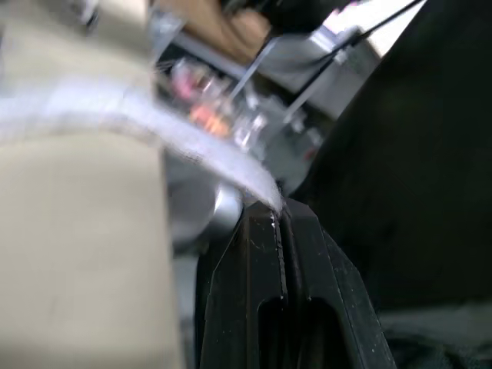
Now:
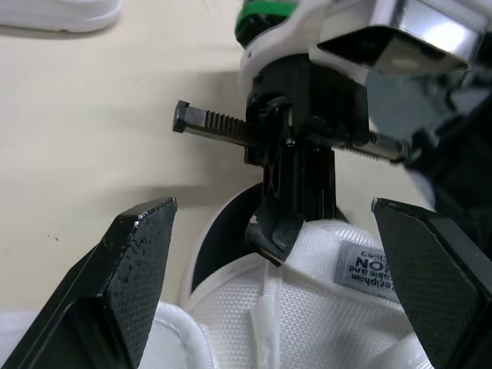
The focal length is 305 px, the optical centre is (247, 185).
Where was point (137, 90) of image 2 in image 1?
out of view
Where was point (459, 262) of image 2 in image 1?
on the gripper
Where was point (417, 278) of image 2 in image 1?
on the gripper
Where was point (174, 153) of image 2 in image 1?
out of view
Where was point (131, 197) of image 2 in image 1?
out of view
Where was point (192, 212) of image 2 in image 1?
out of view
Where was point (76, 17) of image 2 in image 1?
out of view
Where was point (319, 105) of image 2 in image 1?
out of view
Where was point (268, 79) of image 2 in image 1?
out of view
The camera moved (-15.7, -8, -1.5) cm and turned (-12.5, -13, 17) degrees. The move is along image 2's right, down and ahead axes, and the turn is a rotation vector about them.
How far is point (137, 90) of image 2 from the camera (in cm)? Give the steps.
Match in image 1: out of view, so can't triangulate
Depth by eye ≈ 20.3 cm
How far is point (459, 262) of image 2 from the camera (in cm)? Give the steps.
Match in image 1: it moves with the camera, so can't triangulate
Depth by eye ≈ 6.2 cm
